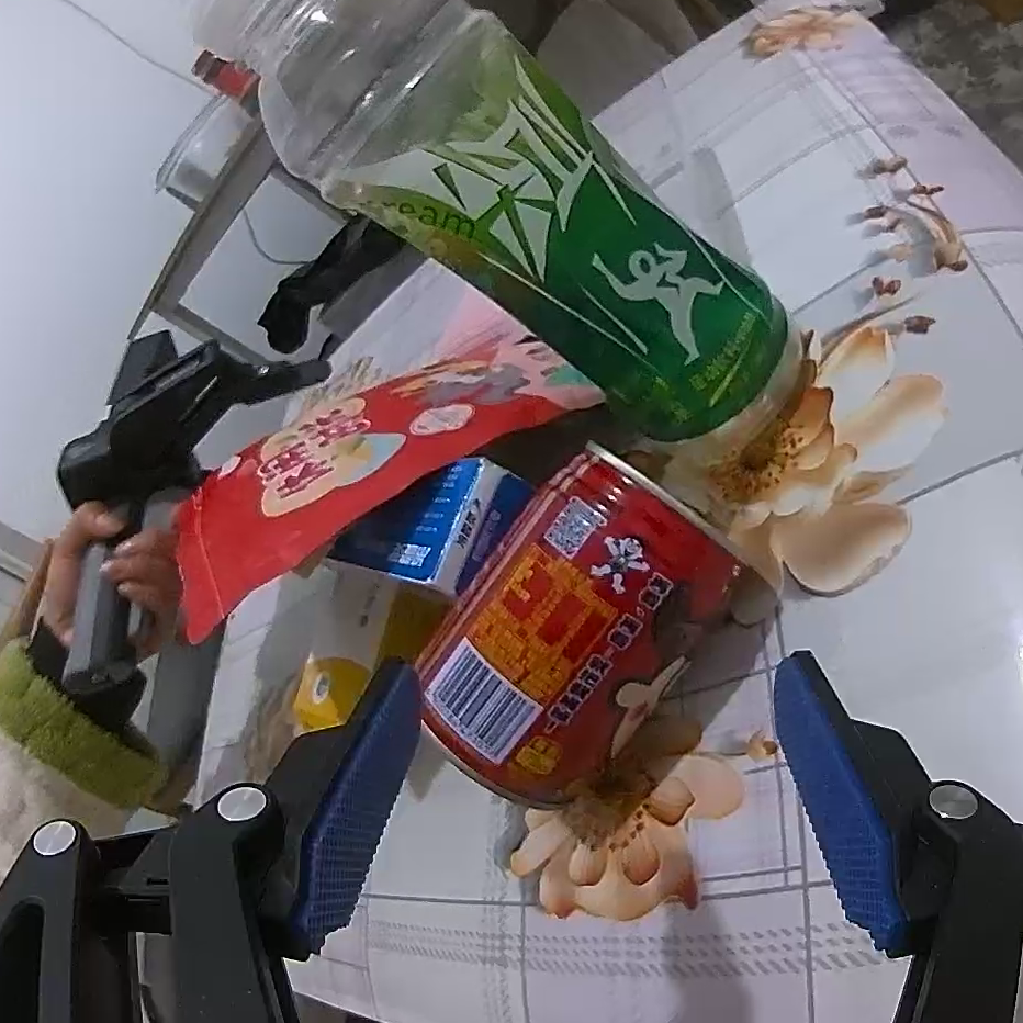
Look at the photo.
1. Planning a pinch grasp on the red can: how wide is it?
2.3 inches
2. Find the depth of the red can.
6.5 inches
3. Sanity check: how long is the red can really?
3.5 inches
